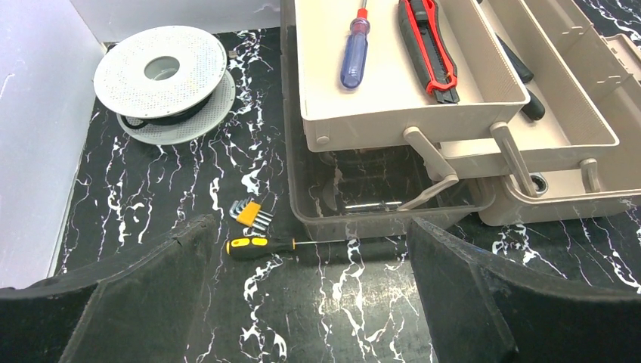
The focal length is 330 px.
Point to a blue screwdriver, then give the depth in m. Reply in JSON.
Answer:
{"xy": [353, 57], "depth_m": 0.300}

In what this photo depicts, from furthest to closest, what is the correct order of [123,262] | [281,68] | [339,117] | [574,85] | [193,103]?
[281,68], [193,103], [574,85], [339,117], [123,262]

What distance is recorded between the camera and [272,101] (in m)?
0.55

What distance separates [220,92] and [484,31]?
1.317 ft

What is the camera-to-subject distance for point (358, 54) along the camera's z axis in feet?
0.99

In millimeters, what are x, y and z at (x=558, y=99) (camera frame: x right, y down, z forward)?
(266, -93, 352)

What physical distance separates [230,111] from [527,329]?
52.7 centimetres

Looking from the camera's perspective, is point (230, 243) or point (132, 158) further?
point (132, 158)

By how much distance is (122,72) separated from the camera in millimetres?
492

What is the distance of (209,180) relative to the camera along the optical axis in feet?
1.56

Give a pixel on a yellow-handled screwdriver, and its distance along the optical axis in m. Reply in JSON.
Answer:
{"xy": [256, 243], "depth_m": 0.413}

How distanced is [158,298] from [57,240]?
447mm

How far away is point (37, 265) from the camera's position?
1.335 feet

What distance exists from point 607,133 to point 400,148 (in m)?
0.24

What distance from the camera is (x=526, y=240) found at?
42.5 cm

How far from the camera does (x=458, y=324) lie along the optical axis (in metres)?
0.10

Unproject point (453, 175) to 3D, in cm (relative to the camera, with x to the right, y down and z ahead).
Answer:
(12.9, -0.8, 30.2)

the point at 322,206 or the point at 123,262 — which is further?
the point at 322,206

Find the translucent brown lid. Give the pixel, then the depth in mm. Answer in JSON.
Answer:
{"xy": [378, 189], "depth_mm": 463}

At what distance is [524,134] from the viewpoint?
0.35 meters
